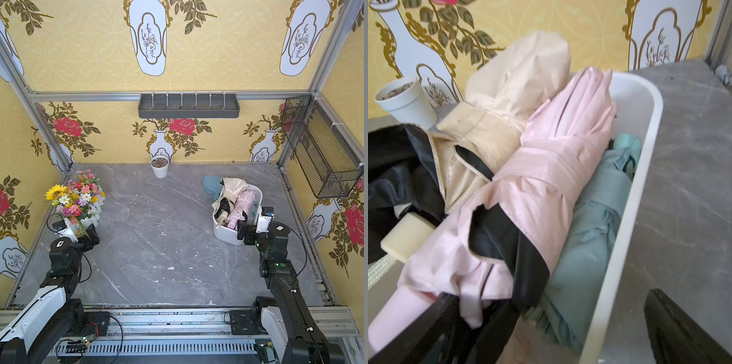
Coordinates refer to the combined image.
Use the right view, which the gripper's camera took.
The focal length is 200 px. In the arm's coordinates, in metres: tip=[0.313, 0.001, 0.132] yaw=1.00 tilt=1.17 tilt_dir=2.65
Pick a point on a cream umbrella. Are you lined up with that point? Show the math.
Cream umbrella: at (515, 94)
Spot straight below the gripper: (551, 299)
Offset right in the picture ≈ -0.020 m
Offset up in the picture ≈ 0.120 m
Picture right, in the arm's axes = (cos(yaw), sin(yaw)) = (cos(1.00), sin(1.00)) = (0.540, 0.841)
Picture up, in the arm's axes = (-sin(yaw), cos(yaw)) = (-0.841, 0.540)
Move = offset right · picture right + offset up · picture up = -0.020 · (0.540, 0.841) + 0.120 · (-0.841, 0.540) = (-0.112, 0.048) m
Target = tip + move = (0.313, 0.001) + (-0.112, 0.048) = (0.201, 0.049) m
Length of the move = √((-0.112)² + 0.048²) = 0.122 m
Lined up (within 0.02 m)? 0.122 ≥ 0.02, so no
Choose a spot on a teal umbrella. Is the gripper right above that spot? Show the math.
Teal umbrella: at (597, 202)
Spot straight below the gripper: (551, 299)
Offset right in the picture ≈ 0.030 m
Offset up in the picture ≈ 0.059 m
Picture right, in the arm's axes = (cos(yaw), sin(yaw)) = (cos(1.00), sin(1.00)) = (0.540, 0.841)
Picture up, in the arm's axes = (-sin(yaw), cos(yaw)) = (-0.841, 0.540)
Move = offset right · picture right + offset up · picture up = 0.030 · (0.540, 0.841) + 0.059 · (-0.841, 0.540) = (-0.033, 0.057) m
Target = tip + move = (0.313, 0.001) + (-0.033, 0.057) = (0.280, 0.058) m
Length of the move = √((-0.033)² + 0.057²) = 0.066 m
Lined up (within 0.02 m)? 0.066 ≥ 0.02, so no
